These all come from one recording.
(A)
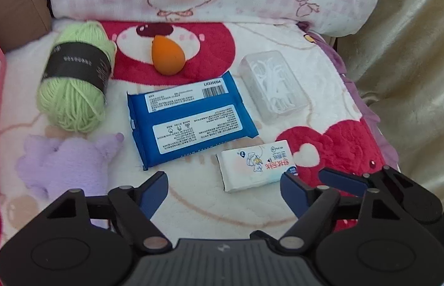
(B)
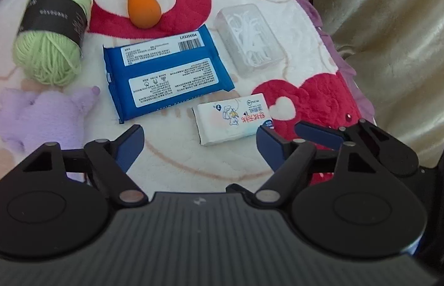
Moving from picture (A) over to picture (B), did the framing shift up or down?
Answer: down
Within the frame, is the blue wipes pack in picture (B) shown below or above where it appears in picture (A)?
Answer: above
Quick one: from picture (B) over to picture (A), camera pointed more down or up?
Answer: up
